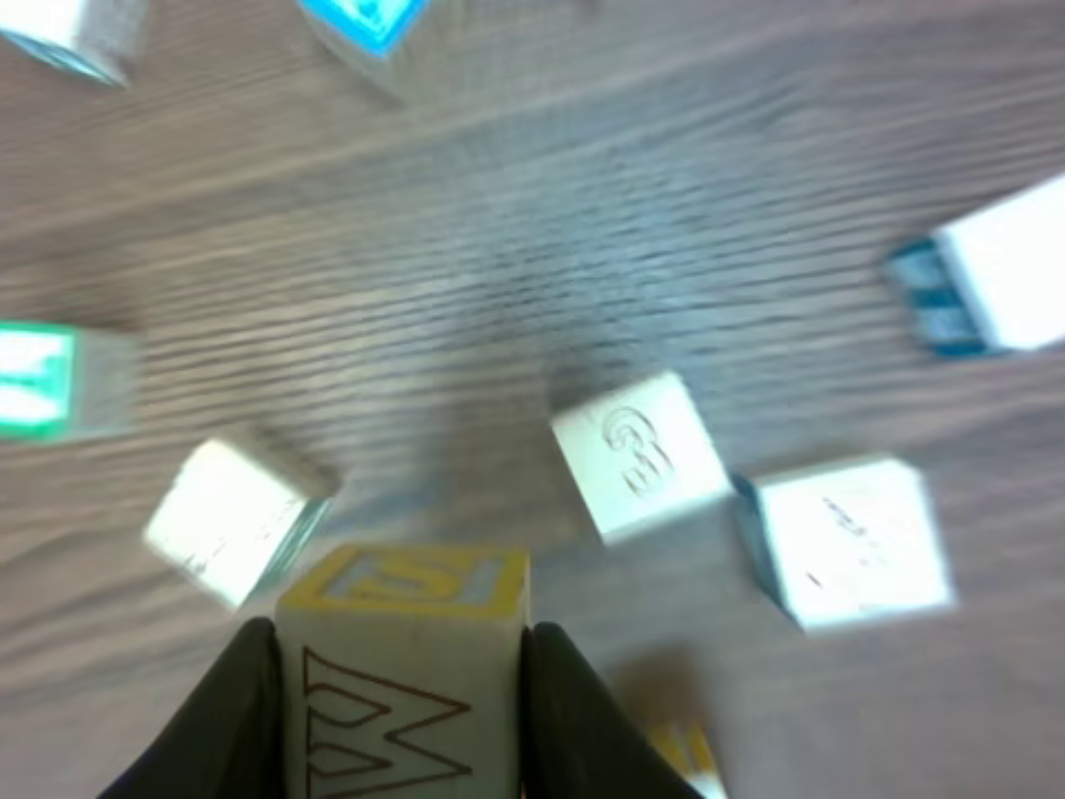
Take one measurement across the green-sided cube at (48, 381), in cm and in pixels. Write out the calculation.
Physical span ≈ 3.0 cm
Endpoints: (44, 440), (52, 325)
Apparent span = √((52 - 44)² + (440 - 325)²) = 115 px
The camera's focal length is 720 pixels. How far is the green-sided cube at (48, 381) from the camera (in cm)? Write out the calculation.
Distance = focal length · physical span / apparent span = 720 · 3.0 / 115 = 18.8 cm
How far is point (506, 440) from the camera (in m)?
0.20
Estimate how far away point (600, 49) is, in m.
0.19
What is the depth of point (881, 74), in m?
0.18
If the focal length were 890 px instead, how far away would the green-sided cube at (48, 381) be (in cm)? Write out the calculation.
Distance = focal length · physical span / apparent span = 890 · 3.0 / 115 = 23.2 cm
